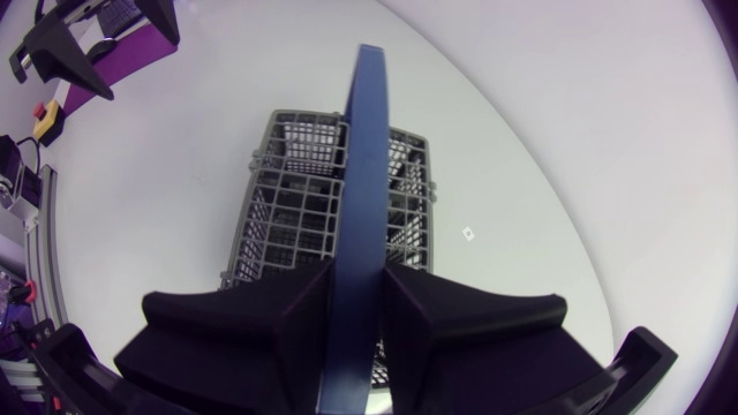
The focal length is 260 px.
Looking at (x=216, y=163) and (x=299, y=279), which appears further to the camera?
(x=216, y=163)

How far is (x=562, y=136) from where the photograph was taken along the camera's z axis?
385mm

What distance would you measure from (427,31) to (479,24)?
16.2cm

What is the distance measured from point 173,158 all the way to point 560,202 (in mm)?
710

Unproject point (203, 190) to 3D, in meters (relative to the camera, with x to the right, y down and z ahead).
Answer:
(-0.200, -0.005, 0.297)

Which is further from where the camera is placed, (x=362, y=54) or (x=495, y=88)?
(x=495, y=88)

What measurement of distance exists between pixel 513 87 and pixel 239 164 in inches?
20.51

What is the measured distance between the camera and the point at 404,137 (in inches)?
9.54

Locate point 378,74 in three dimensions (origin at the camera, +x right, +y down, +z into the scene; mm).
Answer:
(12, -70, 141)

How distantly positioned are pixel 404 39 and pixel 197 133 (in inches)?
19.19

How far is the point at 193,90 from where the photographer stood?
36.0 centimetres

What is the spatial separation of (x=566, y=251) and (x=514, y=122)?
288 mm

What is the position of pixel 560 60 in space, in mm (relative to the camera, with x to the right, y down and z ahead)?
(360, -238, 315)

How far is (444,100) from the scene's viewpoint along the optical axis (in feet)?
1.511

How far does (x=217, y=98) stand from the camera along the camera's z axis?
0.362m

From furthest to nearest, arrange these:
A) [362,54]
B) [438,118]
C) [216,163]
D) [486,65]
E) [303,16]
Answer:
[303,16], [486,65], [438,118], [216,163], [362,54]

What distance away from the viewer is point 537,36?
32.9 centimetres

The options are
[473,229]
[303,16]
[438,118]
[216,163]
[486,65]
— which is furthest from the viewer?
[303,16]

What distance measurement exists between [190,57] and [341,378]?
57.3 centimetres

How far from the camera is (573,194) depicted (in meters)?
0.404

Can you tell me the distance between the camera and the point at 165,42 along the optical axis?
0.403 meters

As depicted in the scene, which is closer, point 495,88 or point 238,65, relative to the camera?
point 238,65

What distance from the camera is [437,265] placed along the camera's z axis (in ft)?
1.047
